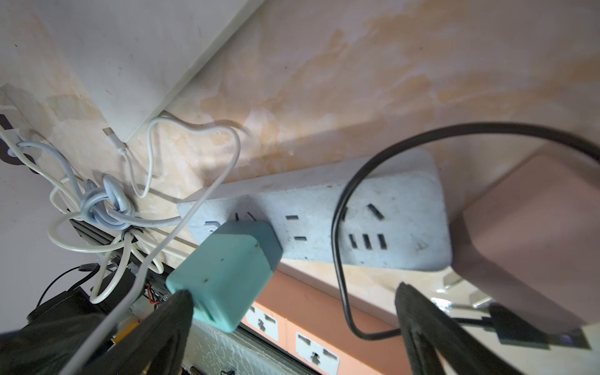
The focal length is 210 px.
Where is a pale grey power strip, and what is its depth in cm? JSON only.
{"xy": [394, 225], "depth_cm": 8.8}
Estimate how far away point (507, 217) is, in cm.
7.2
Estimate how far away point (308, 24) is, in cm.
9.4
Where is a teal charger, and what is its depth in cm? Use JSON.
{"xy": [226, 272], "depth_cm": 9.6}
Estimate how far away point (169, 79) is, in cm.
12.8
